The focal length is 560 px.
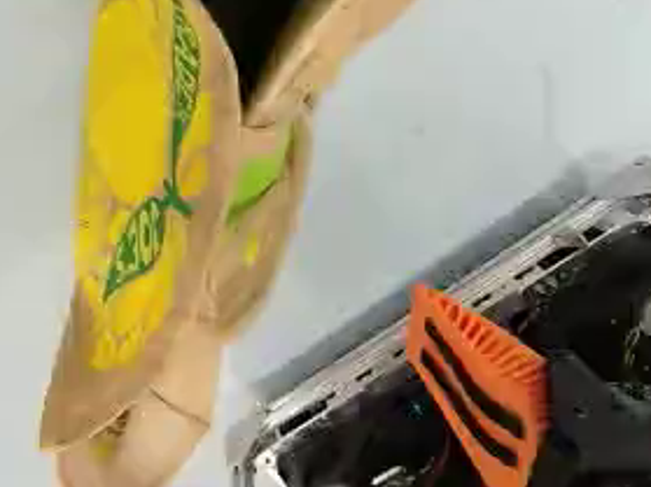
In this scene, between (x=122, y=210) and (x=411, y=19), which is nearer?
(x=122, y=210)

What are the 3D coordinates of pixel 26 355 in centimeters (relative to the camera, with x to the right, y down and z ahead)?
(-38.4, 15.0, 67.2)

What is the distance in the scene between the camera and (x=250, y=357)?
2.410 ft

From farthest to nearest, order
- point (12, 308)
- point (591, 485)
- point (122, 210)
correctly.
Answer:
point (12, 308), point (122, 210), point (591, 485)

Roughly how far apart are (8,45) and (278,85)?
0.373 metres

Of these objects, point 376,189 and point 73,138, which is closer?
point 73,138

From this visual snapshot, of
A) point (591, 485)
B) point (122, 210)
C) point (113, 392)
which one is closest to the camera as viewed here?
point (591, 485)

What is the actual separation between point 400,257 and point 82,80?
0.422 metres

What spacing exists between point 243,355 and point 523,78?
45.6 cm

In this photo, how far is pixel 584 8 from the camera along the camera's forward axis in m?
0.622

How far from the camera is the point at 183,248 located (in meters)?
0.375

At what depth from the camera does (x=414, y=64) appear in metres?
0.608

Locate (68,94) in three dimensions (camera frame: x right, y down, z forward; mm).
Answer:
(-272, -159, 540)

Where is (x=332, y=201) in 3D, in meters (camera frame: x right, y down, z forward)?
(0.005, -0.050, 0.659)

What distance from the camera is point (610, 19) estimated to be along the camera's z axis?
63.3 cm

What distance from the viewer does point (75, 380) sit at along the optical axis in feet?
1.397

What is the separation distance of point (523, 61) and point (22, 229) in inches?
23.06

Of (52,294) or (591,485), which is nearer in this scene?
(591,485)

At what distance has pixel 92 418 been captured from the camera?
0.383 meters

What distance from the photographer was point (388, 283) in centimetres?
72.3

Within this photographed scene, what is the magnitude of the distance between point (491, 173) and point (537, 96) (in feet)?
0.308

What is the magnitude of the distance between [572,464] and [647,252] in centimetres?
54.9

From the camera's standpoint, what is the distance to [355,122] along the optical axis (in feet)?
2.045
